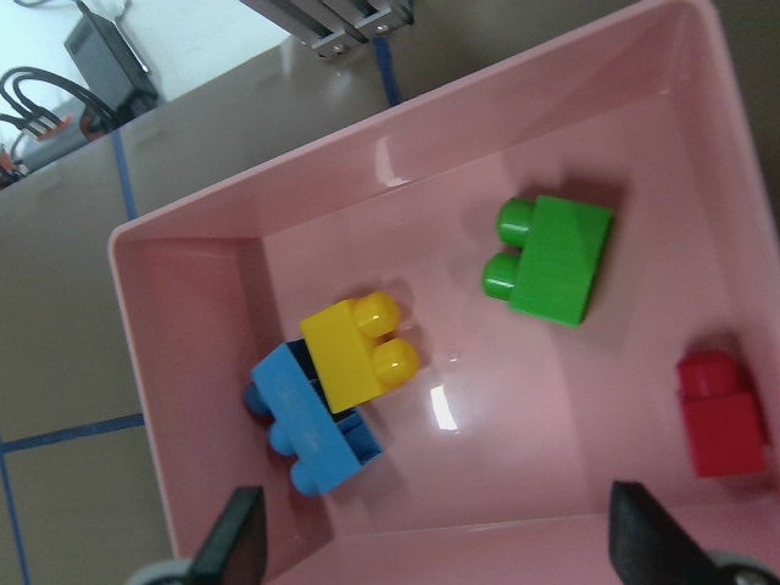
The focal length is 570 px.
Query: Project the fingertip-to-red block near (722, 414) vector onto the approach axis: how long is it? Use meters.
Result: 0.112 metres
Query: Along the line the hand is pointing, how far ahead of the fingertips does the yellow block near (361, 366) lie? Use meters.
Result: 0.186 metres
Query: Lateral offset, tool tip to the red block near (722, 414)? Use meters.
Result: right by 0.147 metres
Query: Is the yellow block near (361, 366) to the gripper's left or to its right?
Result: left
